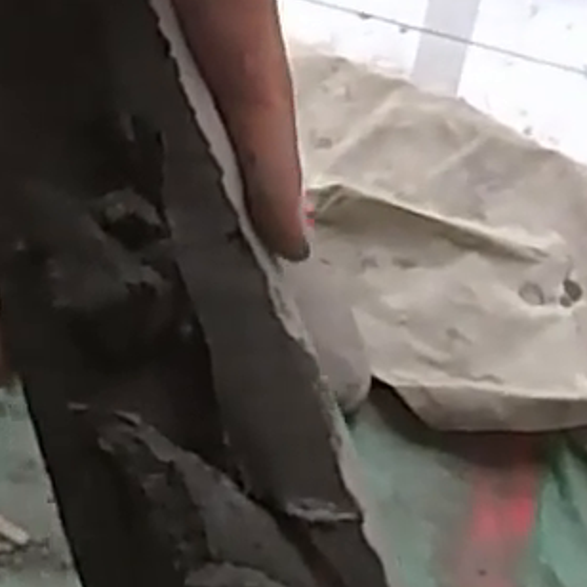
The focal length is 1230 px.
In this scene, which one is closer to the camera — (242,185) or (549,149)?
(242,185)

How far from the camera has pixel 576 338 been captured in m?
1.007

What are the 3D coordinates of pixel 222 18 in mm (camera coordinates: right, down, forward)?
(-27, -106, 467)

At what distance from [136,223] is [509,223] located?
0.699 metres

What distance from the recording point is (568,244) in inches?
41.94

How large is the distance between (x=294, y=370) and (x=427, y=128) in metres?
0.711

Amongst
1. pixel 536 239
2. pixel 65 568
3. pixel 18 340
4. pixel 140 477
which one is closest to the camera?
pixel 140 477

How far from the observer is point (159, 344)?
427 millimetres

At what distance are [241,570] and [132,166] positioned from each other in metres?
0.148

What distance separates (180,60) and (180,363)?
0.118 m

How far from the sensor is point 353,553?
1.326 feet

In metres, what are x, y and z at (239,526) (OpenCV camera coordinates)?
(-0.018, 0.074, 0.401)

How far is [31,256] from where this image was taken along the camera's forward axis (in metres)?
0.437

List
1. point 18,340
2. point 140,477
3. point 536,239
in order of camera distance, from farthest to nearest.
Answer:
point 536,239 → point 18,340 → point 140,477

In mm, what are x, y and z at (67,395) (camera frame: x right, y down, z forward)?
(-78, 35, 427)

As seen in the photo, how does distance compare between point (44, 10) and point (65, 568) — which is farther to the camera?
point (65, 568)

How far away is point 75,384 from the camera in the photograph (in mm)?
426

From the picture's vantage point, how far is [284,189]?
44.7 centimetres

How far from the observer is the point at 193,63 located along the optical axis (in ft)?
1.510

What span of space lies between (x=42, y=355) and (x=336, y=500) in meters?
0.115

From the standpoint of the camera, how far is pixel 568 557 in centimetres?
92.9

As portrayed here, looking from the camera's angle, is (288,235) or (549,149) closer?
(288,235)

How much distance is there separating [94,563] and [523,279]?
689 mm
